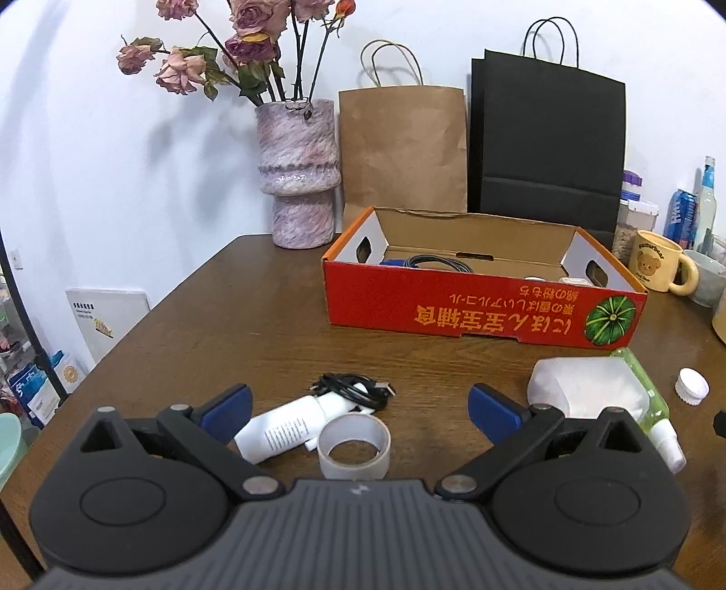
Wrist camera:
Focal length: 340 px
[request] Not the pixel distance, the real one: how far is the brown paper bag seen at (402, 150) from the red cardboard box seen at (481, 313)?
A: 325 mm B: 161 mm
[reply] A
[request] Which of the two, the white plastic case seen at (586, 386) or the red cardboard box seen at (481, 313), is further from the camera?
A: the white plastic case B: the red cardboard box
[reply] B
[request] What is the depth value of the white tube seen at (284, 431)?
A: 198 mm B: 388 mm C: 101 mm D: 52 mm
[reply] A
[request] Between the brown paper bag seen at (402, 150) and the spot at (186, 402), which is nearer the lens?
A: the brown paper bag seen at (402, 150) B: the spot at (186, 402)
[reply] B
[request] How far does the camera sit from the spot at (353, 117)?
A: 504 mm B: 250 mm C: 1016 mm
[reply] A
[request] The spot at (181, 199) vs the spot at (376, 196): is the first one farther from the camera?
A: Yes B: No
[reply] A
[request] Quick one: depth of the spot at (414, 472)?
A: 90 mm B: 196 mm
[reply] B
